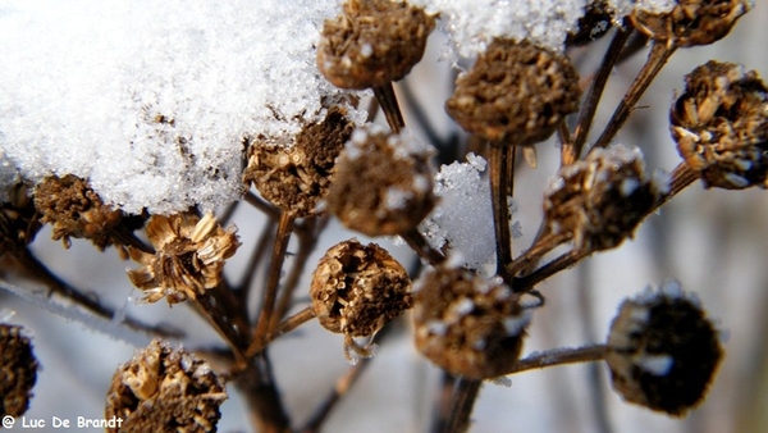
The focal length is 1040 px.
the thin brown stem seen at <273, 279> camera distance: 3 inches
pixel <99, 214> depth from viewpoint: 3 inches
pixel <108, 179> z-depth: 3 inches
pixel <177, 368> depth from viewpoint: 3 inches
